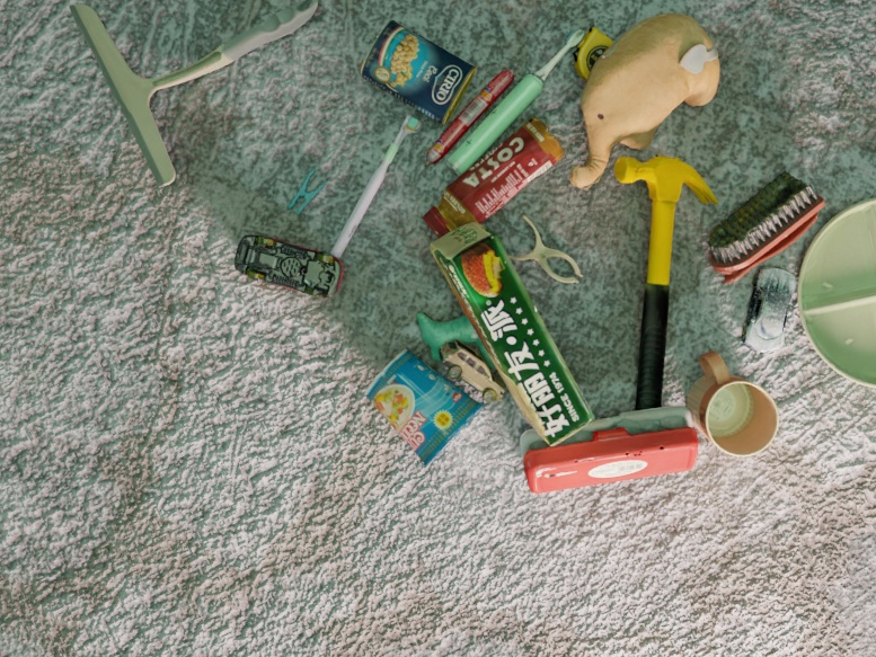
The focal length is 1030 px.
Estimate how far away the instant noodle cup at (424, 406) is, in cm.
116.4
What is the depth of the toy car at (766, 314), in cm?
122.2
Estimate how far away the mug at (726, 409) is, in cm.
118.1
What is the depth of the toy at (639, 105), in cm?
116.6
